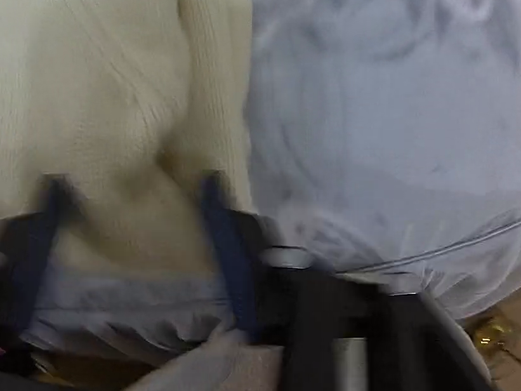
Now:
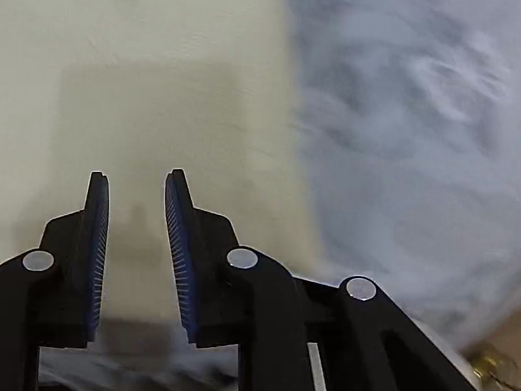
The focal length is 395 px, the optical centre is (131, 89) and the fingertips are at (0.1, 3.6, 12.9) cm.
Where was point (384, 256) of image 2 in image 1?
[373, 196]
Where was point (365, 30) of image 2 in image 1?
out of view
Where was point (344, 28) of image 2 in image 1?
out of view
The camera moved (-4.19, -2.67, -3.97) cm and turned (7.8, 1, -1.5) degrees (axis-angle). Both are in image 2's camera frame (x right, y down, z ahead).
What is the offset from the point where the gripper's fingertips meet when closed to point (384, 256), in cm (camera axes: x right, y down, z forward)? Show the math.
Match in image 1: (373, 196)
Lens distortion: too large to triangulate
Depth by eye: about 16.2 cm
Right of the camera: about 13.3 cm
Down from the camera: about 8.8 cm
Offset = (right, down, depth) - fingertips = (13.3, 8.8, 16.2) - (0.1, 3.6, 12.9) = (13.2, 5.2, 3.3) cm
Between the fingers? no
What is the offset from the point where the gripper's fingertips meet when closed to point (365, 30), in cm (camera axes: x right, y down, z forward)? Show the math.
Match in image 1: out of view, so can't triangulate
Depth by eye: about 21.6 cm
Right of the camera: about 14.9 cm
Down from the camera: about -3.8 cm
Offset = (right, down, depth) - fingertips = (14.9, -3.8, 21.6) - (0.1, 3.6, 12.9) = (14.8, -7.4, 8.7) cm
Between the fingers? no
